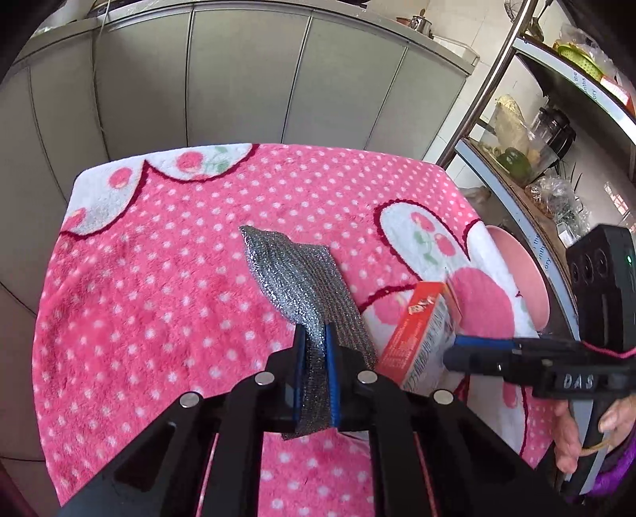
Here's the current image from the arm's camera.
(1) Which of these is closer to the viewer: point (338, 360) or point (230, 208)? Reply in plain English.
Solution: It looks like point (338, 360) is nearer.
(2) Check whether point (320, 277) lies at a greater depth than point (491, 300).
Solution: No
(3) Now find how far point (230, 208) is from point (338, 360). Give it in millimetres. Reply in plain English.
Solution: 168 mm or so.
